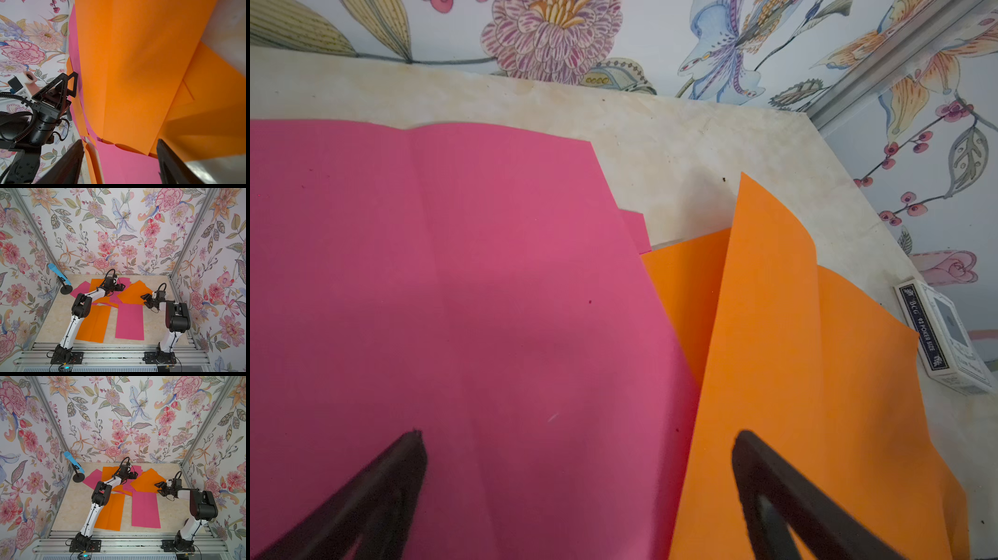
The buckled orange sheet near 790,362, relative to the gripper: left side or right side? Right
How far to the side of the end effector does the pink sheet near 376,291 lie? Left 0.073 m
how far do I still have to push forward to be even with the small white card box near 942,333 0.167 m
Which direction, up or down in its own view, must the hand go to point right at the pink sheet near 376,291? Up
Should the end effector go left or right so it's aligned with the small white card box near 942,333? Right
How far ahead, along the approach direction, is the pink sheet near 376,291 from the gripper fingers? 0.036 m
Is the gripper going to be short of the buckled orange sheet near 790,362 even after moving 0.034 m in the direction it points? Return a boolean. True
